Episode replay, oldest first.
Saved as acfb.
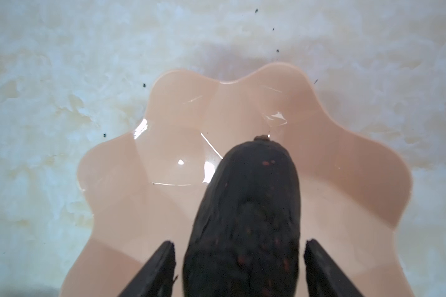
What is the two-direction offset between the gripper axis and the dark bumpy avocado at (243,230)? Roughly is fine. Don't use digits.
Three millimetres right, nineteen millimetres up.

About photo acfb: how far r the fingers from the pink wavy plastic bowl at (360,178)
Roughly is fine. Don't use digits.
One hundred ten millimetres.

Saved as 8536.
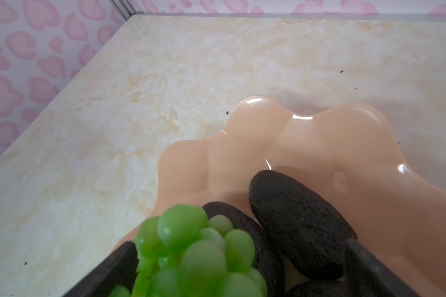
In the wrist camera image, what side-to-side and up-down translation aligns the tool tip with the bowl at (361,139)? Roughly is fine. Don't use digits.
Ninety-eight millimetres right, nine millimetres up.

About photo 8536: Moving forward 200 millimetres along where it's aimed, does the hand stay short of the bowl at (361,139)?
Nope.

